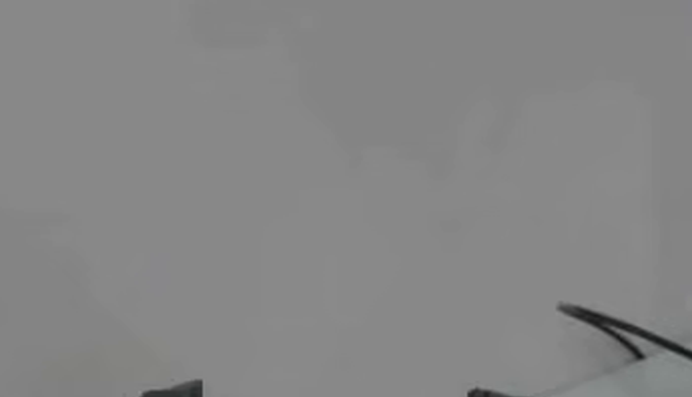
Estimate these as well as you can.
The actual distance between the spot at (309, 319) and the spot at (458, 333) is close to 0.151 m.
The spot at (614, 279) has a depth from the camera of 0.683 m.
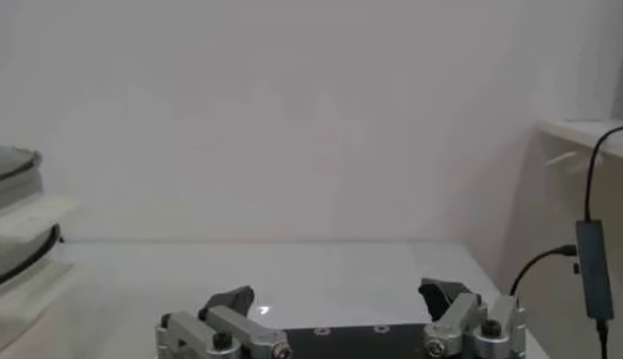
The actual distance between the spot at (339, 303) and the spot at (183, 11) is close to 0.496 m.
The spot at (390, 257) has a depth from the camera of 0.685 m.
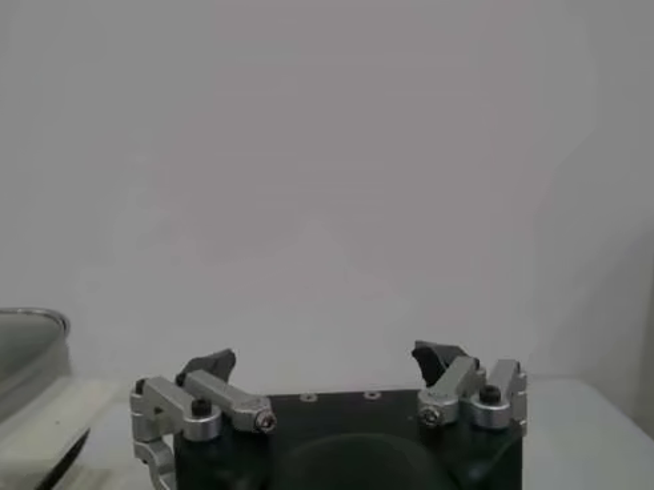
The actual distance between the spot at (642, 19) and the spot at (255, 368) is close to 0.677 m.
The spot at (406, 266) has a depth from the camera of 0.619 m.
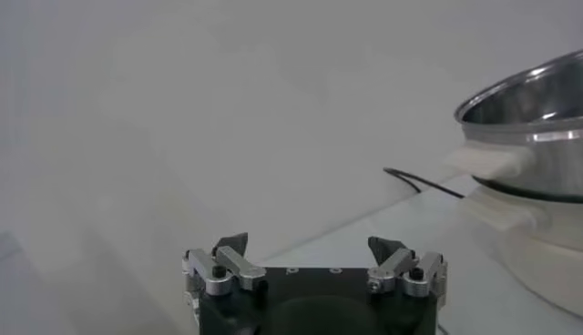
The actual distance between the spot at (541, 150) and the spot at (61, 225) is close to 0.772 m.
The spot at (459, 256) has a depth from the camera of 0.466 m.
